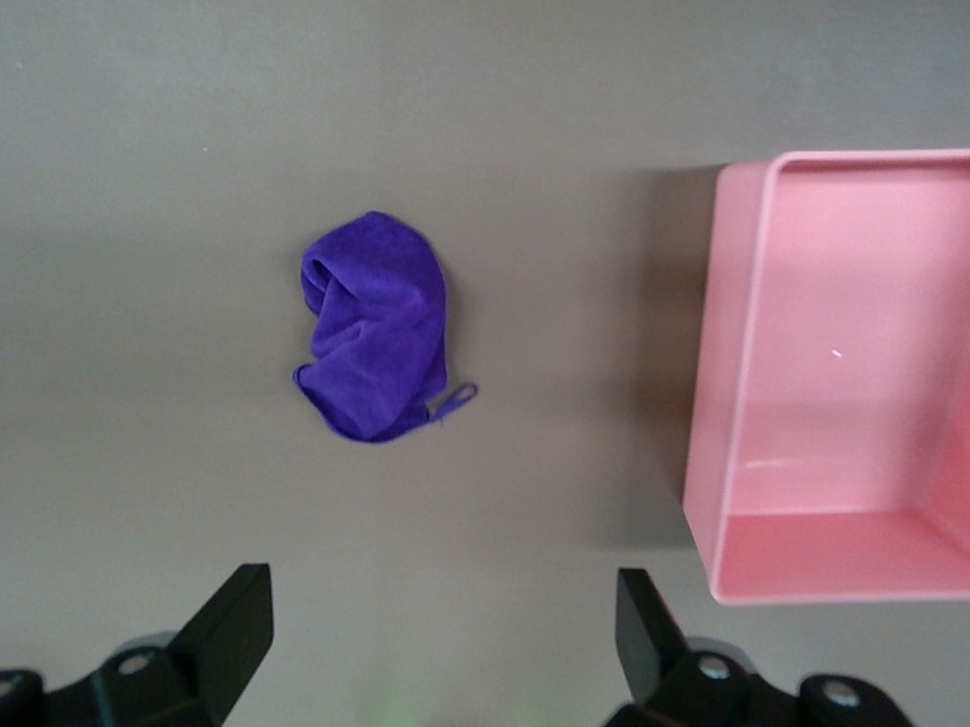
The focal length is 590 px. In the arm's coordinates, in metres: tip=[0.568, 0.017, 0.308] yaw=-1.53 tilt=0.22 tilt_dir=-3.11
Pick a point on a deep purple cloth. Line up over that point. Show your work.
Deep purple cloth: at (372, 280)
Going straight down, the gripper lands at: (471, 311)
Error right in the picture: about -0.066 m
Error up in the picture: about 0.035 m
Picture right, in the arm's axes = (cos(yaw), sin(yaw)) = (cos(-1.53), sin(-1.53)) = (0.041, -0.999)
Picture up, in the arm's axes = (-sin(yaw), cos(yaw)) = (0.999, 0.041)
Move = error right * picture right + error up * picture up = -0.066 * (0.041, -0.999) + 0.035 * (0.999, 0.041) = (0.032, 0.067) m
New position = tip + move = (0.568, 0.017) + (0.032, 0.067) = (0.600, 0.084) m
Distance to move = sqrt(0.032^2 + 0.067^2) = 0.074 m
Already lined up (within 0.02 m)? 0.074 >= 0.02, so no
